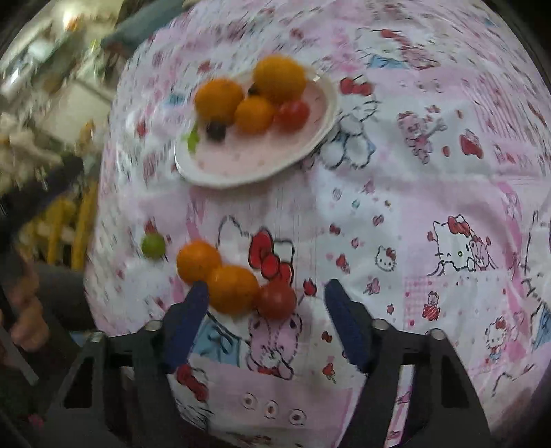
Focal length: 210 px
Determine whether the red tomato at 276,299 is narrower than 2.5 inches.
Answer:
yes
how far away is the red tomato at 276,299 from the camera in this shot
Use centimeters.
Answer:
about 14.9 centimeters
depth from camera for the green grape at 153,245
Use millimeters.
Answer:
about 209 millimeters
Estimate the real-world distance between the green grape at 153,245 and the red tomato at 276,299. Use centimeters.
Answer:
about 14.8 centimeters
